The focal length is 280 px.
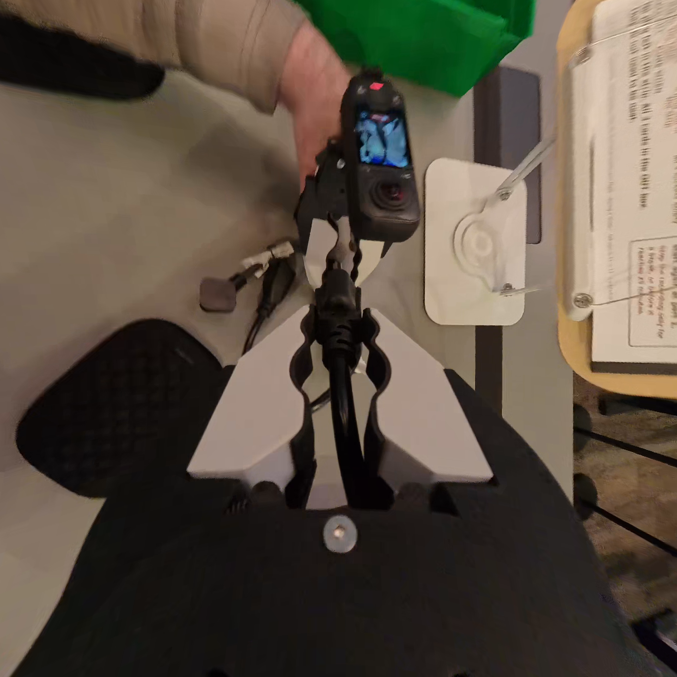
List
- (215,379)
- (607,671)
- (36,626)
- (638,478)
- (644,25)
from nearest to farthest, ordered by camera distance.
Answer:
(607,671) < (215,379) < (644,25) < (36,626) < (638,478)

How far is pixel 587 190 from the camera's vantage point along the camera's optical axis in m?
0.22

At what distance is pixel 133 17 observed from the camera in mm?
210

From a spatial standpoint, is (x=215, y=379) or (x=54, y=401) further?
(x=54, y=401)

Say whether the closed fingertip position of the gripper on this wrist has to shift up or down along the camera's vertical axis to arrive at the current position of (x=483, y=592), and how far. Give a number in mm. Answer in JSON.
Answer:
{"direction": "down", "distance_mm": 53}

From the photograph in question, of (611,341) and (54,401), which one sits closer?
(611,341)

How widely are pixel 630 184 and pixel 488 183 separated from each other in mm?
213

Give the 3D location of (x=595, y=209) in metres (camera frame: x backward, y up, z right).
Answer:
(-0.230, 0.104, 0.208)

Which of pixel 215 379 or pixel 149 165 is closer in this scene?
pixel 215 379

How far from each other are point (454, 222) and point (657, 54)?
0.672ft

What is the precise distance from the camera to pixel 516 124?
0.42m

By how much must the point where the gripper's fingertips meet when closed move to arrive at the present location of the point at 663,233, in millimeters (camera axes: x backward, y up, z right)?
(-62, 64, 245)

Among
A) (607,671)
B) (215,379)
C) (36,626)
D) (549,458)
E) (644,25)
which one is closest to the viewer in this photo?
(607,671)

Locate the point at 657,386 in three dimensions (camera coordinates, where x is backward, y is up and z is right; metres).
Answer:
(-0.222, -0.038, 0.249)

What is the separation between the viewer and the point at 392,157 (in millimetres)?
179

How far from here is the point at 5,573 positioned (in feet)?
0.92

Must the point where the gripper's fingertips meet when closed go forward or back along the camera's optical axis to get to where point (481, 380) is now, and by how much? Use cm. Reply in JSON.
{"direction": "forward", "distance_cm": 26.3}

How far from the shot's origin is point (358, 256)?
0.988 feet

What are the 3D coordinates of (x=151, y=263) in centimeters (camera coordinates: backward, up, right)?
(-30.7, 8.1, -20.3)

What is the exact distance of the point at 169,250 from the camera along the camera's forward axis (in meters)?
0.31

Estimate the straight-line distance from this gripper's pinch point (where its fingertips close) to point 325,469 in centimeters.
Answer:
27.7

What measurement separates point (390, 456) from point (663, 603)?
9.439 ft

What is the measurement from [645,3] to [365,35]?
0.798 ft

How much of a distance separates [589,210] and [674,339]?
11.6cm

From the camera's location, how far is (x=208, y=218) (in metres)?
0.32

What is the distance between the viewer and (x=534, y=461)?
6.6 centimetres

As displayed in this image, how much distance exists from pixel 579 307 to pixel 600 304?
0.01 m
